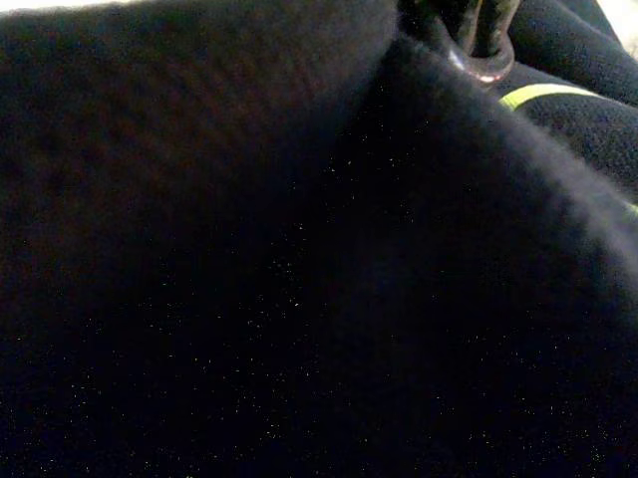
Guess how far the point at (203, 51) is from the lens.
Around 0.063 metres.

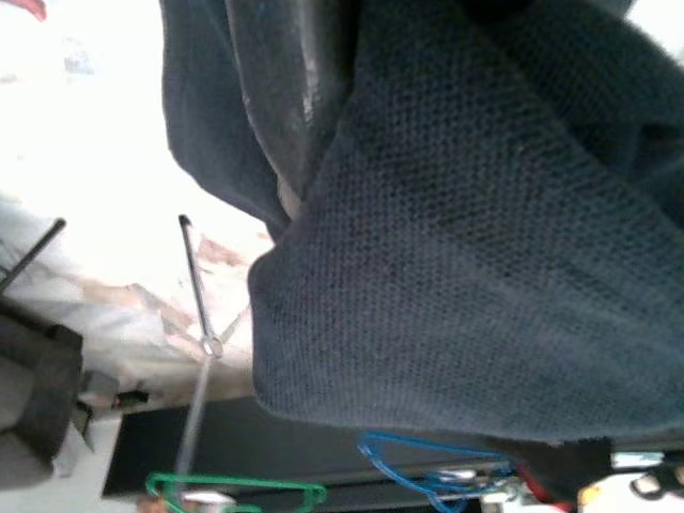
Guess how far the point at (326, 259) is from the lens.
Around 0.061 metres.

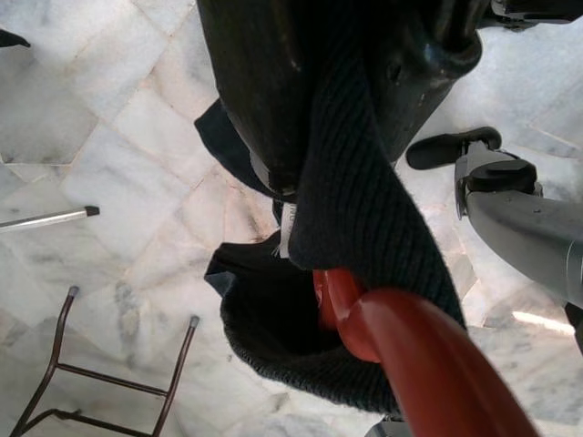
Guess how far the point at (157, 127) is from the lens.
Around 0.873 metres.

